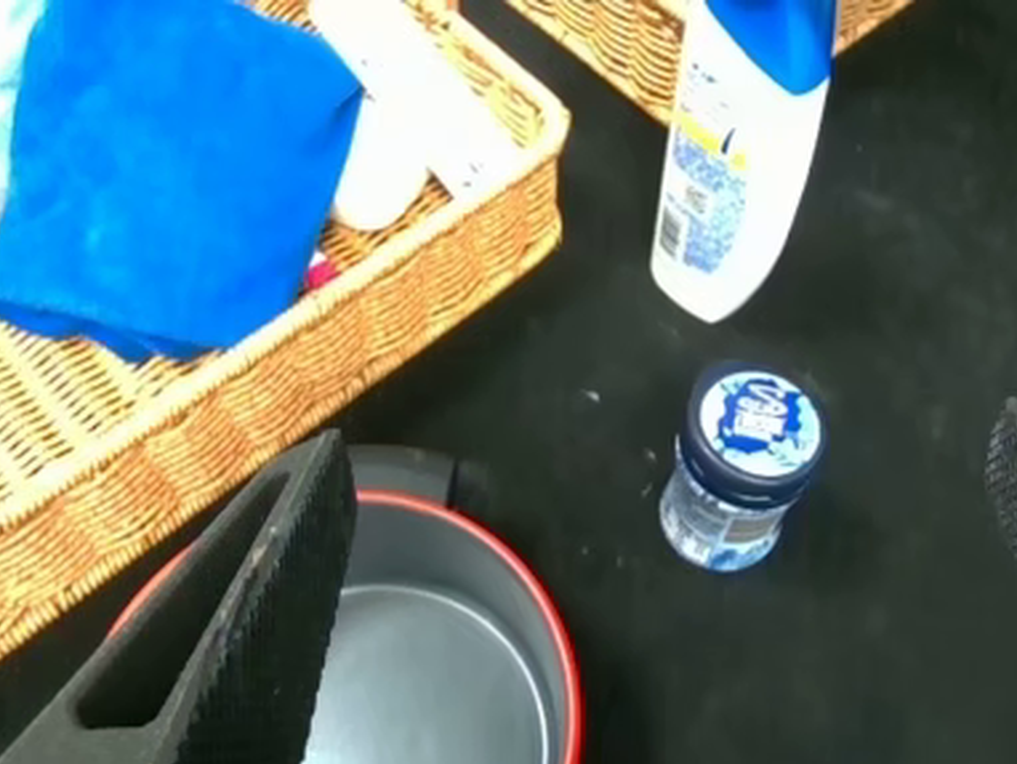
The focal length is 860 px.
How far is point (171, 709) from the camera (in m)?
0.076
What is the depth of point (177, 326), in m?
0.340
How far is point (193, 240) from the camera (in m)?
0.346
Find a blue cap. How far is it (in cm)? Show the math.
Location: (752, 443)
Endpoints: (687, 420), (818, 453)
Apparent span = sqrt((818 - 687)^2 + (453 - 420)^2) = 135 px
Actual span ≈ 4.4 cm
Distance from the camera = focal length * actual span / apparent span = 860 * 4.4 / 135 = 28.0 cm
